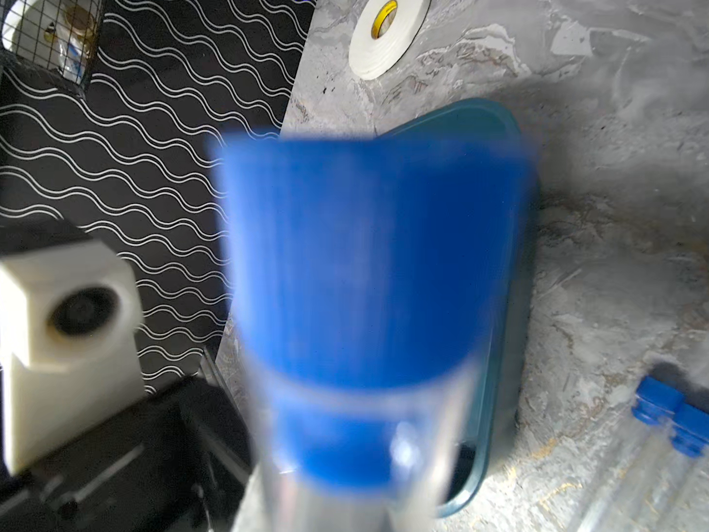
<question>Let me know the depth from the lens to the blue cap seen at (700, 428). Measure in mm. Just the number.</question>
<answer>145</answer>
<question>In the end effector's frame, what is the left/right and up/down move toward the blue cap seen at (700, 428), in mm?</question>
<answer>right 162, down 30</answer>
